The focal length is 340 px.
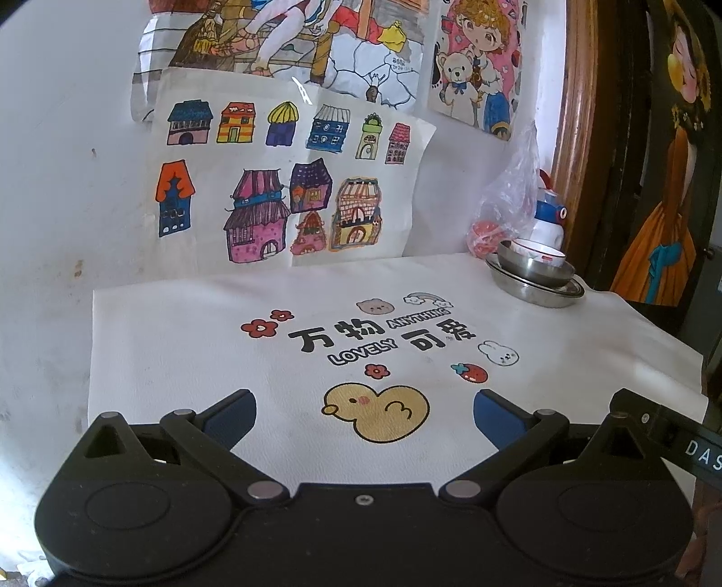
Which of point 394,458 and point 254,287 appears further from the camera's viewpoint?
point 254,287

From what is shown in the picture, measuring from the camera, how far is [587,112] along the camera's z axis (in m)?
0.49

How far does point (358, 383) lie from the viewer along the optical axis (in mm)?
238

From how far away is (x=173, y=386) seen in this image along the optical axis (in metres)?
0.20

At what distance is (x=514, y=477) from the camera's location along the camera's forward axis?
6.3 cm

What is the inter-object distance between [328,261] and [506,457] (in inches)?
16.01

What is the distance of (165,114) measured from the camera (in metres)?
0.26

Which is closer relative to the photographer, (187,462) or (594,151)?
(187,462)

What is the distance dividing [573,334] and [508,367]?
0.15 metres

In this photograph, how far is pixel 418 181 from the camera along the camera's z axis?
1.630 feet

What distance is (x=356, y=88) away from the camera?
1.195 feet

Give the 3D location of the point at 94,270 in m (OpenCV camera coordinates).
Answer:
(-0.290, -0.044, 0.277)

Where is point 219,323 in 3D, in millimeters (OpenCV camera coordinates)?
(-127, 10, 280)

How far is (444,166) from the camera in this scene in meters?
0.51

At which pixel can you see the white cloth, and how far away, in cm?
[180,343], 24.1 cm

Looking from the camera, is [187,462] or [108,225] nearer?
[187,462]

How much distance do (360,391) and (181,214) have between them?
0.27 m

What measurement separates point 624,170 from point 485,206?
1.669 feet
